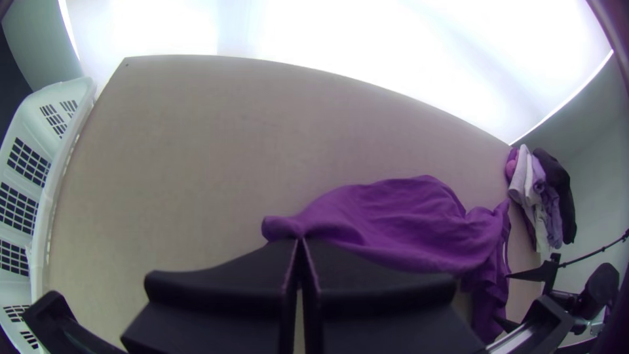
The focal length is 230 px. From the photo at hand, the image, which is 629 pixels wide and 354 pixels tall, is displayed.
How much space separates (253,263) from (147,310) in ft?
0.109

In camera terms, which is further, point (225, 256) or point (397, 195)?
point (397, 195)

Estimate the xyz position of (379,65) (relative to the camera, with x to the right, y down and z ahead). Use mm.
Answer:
(229, -329, 556)

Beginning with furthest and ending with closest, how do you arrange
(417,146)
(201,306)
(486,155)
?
(486,155)
(417,146)
(201,306)

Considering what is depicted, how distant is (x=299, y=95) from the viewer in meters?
0.341

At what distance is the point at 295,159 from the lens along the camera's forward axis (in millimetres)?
294

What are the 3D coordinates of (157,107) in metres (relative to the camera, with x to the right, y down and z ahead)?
(-0.210, -0.110, 0.277)

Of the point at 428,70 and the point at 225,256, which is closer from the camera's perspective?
the point at 225,256

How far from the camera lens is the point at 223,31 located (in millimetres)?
466

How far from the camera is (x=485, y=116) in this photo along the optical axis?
0.660 m

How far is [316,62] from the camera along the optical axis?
0.566 metres

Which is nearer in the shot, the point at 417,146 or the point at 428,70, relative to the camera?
the point at 417,146

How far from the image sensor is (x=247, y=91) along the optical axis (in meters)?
0.322

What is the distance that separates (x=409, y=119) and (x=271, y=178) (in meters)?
0.296

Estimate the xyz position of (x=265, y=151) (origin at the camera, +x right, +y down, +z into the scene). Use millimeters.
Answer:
(-43, -39, 289)

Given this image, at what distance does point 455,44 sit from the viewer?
0.443m

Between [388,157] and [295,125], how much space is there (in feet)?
0.502

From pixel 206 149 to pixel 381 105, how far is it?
0.308m

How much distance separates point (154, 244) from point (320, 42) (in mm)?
569

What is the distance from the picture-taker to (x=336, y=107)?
349 millimetres

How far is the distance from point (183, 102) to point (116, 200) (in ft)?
0.557

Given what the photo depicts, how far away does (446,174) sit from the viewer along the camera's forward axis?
1.177ft

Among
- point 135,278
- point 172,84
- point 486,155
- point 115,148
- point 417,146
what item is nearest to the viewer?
point 135,278
